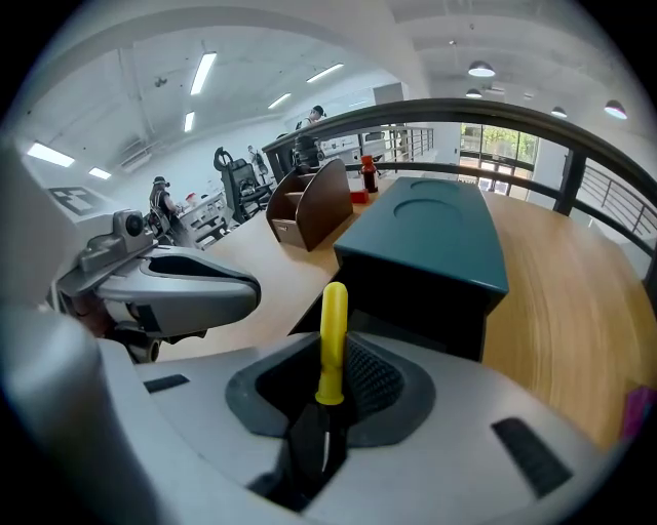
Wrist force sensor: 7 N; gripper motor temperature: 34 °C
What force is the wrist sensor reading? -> 7 N
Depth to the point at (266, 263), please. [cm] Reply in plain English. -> It's roughly 28.0 centimetres from the lens.
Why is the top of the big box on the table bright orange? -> The top of the box isn't orange; it's dark teal.
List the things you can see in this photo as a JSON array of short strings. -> ["yellow-handled tool", "robot gripper", "wooden table", "teal and black box", "brown desk organizer", "small bottle", "black railing", "ceiling lights", "office chair", "people in the background", "windows"]
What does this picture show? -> A wide-angle view from a gripper shows a yellow-handled tool in front of a wooden table with a teal-topped box and a brown organizer, in a large white room with people in the background.
